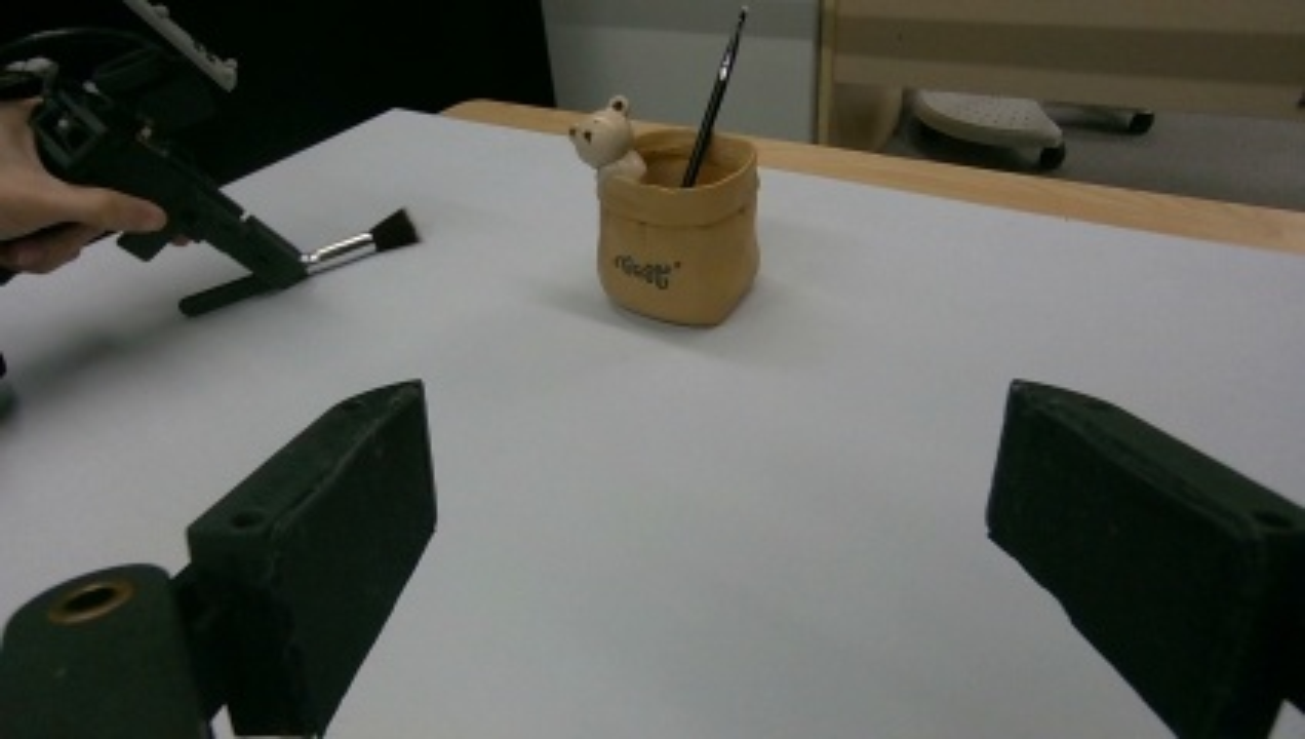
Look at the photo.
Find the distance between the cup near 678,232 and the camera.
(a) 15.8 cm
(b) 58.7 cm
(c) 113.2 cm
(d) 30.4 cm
(d) 30.4 cm
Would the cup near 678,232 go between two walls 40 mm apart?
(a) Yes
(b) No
(b) No
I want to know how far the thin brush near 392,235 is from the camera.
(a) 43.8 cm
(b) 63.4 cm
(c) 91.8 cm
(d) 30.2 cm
(a) 43.8 cm
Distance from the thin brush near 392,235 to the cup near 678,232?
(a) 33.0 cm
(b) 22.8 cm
(b) 22.8 cm
